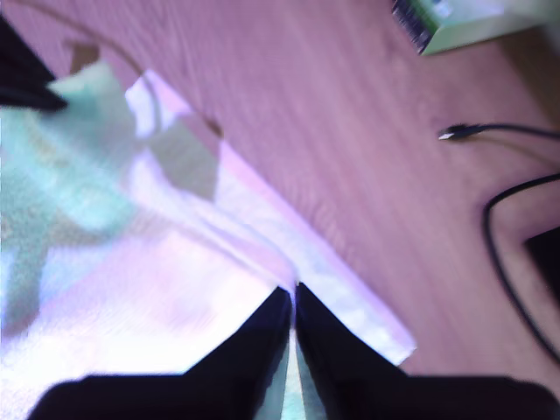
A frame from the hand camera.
1. Which object has the greater depth, point column 264, row 76 or point column 499, row 25? Answer in a sentence.
Of point column 264, row 76 and point column 499, row 25, the one with the larger depth is point column 499, row 25.
2. Tell me the distance between point column 212, row 104 and point column 499, row 25. Use cm. Answer in a sentence.
The direct distance between point column 212, row 104 and point column 499, row 25 works out to 24.1 cm.
3. How far would I have to move to get from point column 162, row 232 to point column 524, row 154 in a straight line, in cm? Answer in a sentence.
The estimated distance from point column 524, row 154 to point column 162, row 232 is 26.2 cm.
4. How far from the camera would you say point column 162, row 232 is, in cm? Answer in a sentence.
Point column 162, row 232 has a depth from the camera of 21.6 cm.
5. Point column 227, row 161 vs point column 524, row 154, which is nearer the lens? Answer in a sentence.
In the depth comparison of point column 227, row 161 and point column 524, row 154, the closer one is point column 227, row 161.
6. How far does the camera sit from point column 212, row 104, in cm? Answer in a sentence.
From the look of it, point column 212, row 104 is 25.6 cm from the camera.
7. Would point column 354, row 282 be more than 9.2 cm from the camera in this shot? Reply YES or NO.
YES
